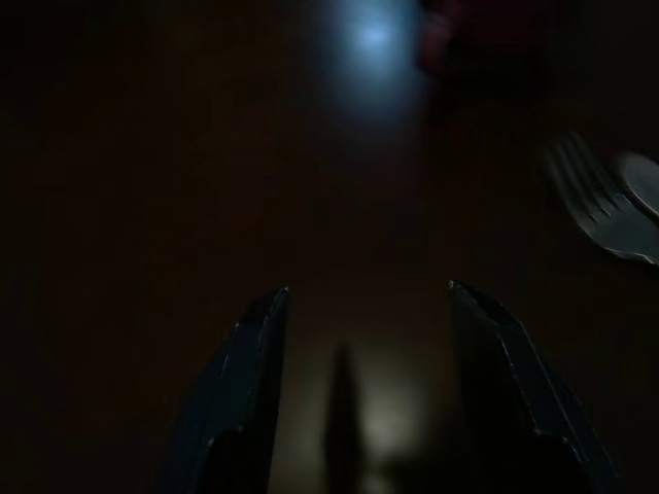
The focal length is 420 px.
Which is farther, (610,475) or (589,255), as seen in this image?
(589,255)

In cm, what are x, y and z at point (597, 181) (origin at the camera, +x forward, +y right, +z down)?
(17.7, 11.0, -2.7)

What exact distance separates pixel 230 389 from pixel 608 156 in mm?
188

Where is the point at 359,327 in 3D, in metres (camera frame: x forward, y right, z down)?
(0.149, 0.010, 0.028)

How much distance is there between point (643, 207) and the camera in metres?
0.170

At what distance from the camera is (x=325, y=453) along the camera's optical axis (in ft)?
0.433

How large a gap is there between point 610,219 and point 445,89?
0.098 m

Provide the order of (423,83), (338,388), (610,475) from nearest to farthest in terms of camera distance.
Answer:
(610,475) < (338,388) < (423,83)

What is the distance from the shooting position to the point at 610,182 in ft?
0.579

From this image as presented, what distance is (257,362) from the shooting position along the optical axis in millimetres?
68

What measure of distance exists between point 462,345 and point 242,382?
0.048m

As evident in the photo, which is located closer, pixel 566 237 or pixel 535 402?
pixel 535 402

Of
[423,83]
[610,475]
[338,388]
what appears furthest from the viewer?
[423,83]

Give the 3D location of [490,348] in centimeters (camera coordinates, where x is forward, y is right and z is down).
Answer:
(7.8, 2.9, 1.9)

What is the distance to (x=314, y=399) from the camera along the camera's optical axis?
0.459ft

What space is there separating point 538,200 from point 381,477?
0.122 meters

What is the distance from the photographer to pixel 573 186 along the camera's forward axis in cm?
17.7

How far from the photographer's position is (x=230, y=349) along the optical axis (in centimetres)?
7.2

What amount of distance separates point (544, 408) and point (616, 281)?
11.3 cm

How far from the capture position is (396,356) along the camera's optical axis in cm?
14.3

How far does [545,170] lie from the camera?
182 mm

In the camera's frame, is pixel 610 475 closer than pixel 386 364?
Yes

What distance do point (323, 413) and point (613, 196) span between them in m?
0.143
